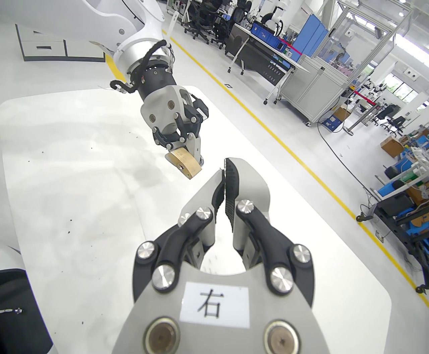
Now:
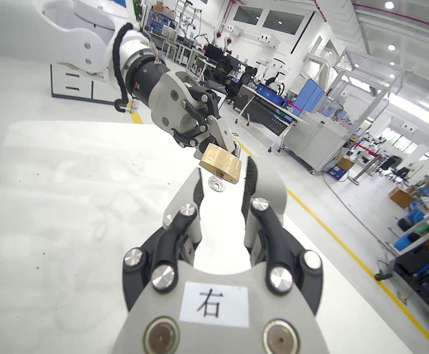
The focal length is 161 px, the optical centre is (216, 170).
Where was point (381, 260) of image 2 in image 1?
[364, 204]
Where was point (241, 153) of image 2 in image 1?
[235, 107]
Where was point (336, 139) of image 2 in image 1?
[335, 88]
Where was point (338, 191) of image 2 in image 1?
[331, 142]
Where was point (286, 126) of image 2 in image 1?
[283, 74]
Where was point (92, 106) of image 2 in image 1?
[68, 64]
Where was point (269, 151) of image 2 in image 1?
[265, 103]
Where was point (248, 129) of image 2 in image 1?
[242, 79]
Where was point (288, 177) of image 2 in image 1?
[283, 130]
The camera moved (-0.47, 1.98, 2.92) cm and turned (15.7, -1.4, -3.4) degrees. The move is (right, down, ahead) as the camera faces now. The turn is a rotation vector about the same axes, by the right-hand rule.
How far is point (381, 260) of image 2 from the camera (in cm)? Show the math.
In image 1: (364, 204)
Lens distortion: too large to triangulate
Estimated depth ≈ 173.6 cm
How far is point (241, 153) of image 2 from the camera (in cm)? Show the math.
In image 1: (235, 107)
Lens distortion: small
Corrected for the turn = (235, 107) rotated by (-15.7, 1.4, 3.4) degrees = (240, 155)
Parallax in y = 155 - 153 = 2 px, too small to triangulate
Estimated depth ≈ 246.9 cm
